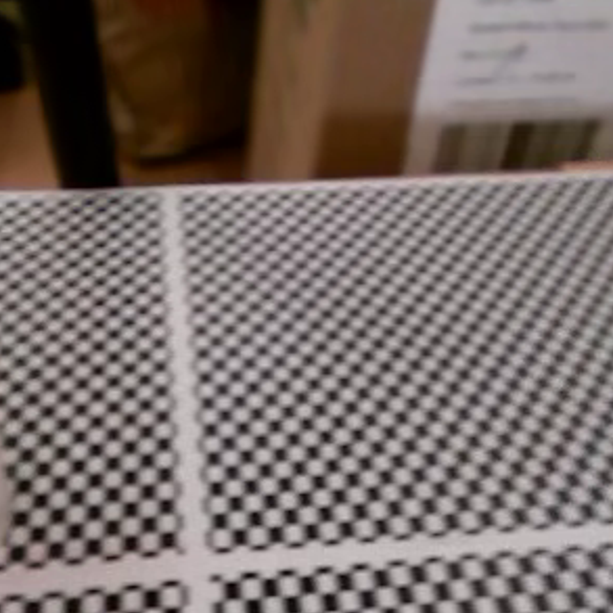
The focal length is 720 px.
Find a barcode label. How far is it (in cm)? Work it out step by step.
Location: (526, 143)
Edge pixels: (435, 149), (594, 141)
Size in the image = √((594 - 435)² + (149 - 141)²) = 159 px
Physical size ≈ 12.7 cm
Depth = focal length × physical size / size in the image = 720 × 12.7 / 159 = 57.5 cm
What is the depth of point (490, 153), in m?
0.57
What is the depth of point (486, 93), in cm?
52.9
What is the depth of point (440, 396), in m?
0.30
